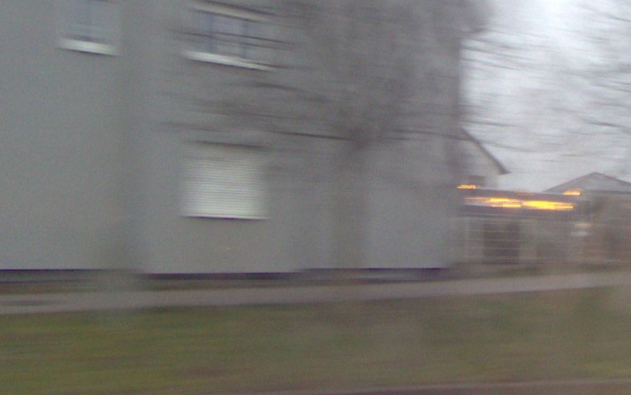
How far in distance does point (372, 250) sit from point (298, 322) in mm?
7837

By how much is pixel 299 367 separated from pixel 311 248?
30.6ft

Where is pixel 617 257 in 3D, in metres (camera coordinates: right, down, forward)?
(8.25, 1.56, 19.07)

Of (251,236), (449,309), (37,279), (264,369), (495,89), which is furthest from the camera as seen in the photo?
(251,236)

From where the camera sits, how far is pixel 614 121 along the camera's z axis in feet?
42.9

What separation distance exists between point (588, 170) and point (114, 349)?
8951mm

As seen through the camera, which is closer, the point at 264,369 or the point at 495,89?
the point at 264,369

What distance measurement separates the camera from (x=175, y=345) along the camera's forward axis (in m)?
8.59

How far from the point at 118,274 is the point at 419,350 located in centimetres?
878

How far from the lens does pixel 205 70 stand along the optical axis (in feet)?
50.7

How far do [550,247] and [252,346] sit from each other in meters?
12.0

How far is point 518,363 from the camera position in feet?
24.6

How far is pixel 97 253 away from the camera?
1511 cm

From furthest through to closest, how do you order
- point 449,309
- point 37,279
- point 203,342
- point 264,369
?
point 37,279 → point 449,309 → point 203,342 → point 264,369

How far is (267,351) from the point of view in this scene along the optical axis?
26.4 ft

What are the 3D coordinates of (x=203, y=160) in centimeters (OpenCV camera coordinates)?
(-219, -70, 1546)

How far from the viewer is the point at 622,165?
12.9 m

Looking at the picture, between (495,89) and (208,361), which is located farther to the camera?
(495,89)

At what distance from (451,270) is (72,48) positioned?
30.8 ft

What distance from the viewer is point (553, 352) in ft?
26.3

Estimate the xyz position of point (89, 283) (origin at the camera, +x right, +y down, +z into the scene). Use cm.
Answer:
(-402, 153, 1424)

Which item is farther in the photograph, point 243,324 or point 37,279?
point 37,279

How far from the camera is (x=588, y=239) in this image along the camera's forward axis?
737 inches
